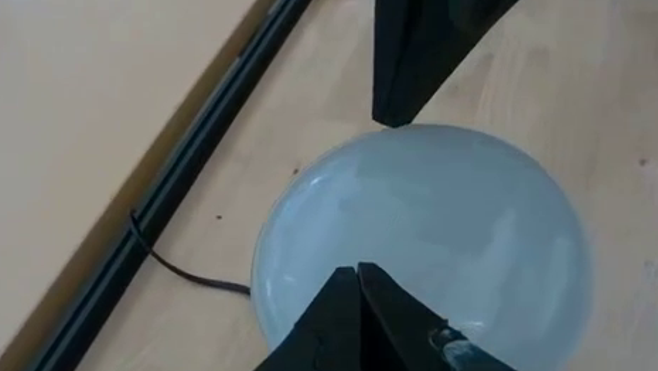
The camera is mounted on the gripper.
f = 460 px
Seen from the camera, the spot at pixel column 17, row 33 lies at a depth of 63.5 cm.
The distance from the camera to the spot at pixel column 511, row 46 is 38.9 cm.
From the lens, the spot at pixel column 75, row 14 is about 61.5 cm away.
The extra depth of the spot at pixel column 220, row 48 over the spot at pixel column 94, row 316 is 15.3 cm.
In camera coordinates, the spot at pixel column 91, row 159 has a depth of 44.5 cm.
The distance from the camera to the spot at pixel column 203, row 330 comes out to 31.3 cm.
